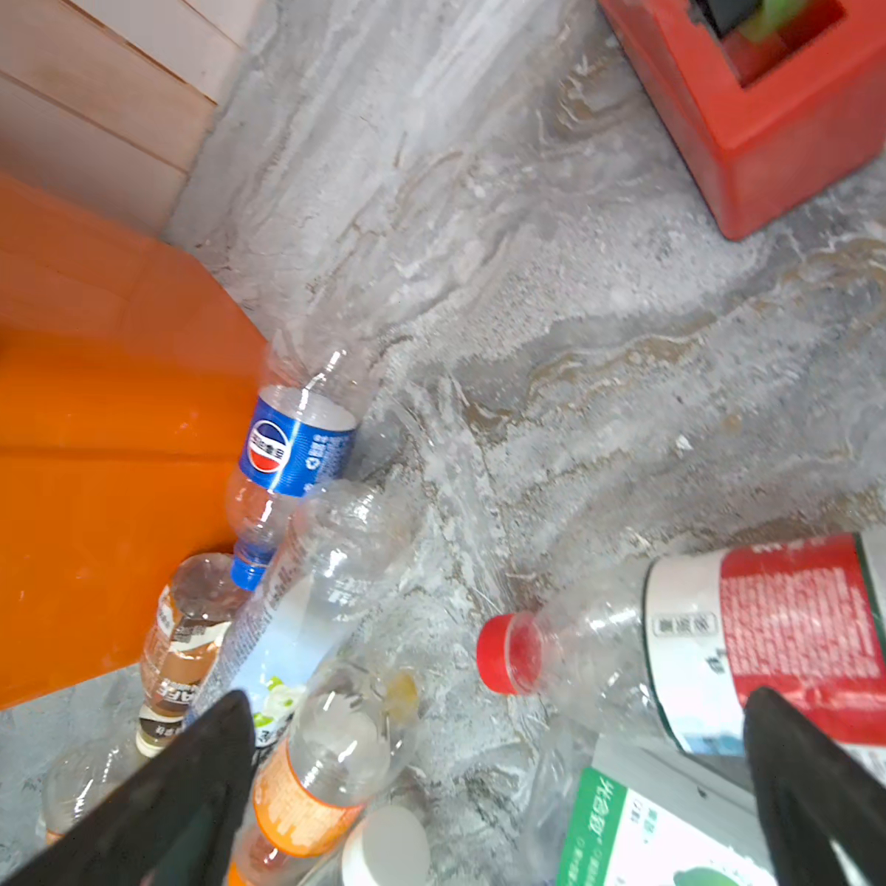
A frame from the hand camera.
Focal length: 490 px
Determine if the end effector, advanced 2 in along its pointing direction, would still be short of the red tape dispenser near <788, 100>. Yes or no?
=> Yes.
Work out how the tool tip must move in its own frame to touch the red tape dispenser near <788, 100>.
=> Measured from the fingertips in gripper coordinates, the red tape dispenser near <788, 100> lies 9.0 cm right, 10.5 cm up and 11.1 cm forward.
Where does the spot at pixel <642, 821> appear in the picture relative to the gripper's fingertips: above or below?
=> The spot at pixel <642, 821> appears below the gripper's fingertips in the picture.
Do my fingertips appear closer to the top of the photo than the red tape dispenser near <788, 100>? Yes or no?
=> No.
